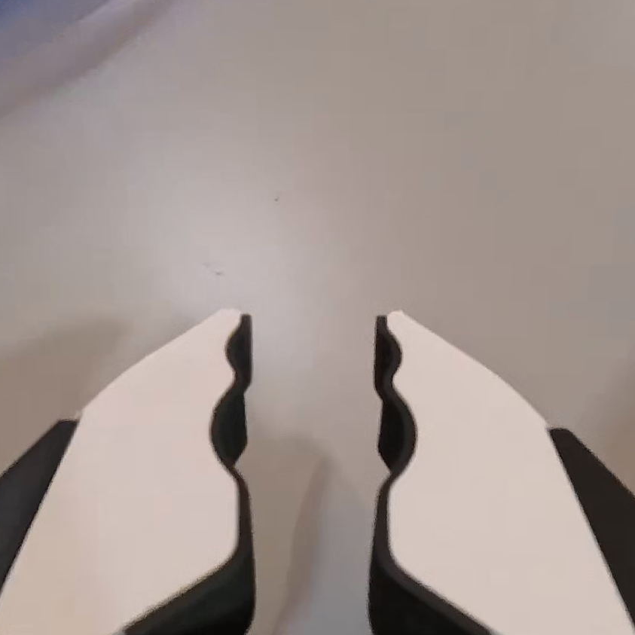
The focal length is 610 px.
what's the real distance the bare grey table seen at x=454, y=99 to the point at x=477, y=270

94 mm

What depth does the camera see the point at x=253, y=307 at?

230 mm

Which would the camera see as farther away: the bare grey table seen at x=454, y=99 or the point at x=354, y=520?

The bare grey table seen at x=454, y=99

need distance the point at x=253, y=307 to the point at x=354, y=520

90 mm

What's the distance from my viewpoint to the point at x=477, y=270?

220 mm

